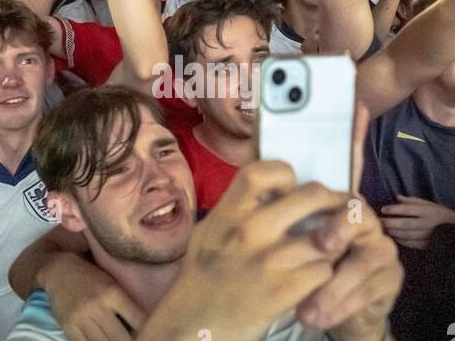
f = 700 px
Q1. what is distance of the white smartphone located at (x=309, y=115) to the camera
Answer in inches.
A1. 23.6

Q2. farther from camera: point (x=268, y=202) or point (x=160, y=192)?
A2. point (x=160, y=192)

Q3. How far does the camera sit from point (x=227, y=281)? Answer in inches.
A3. 22.3

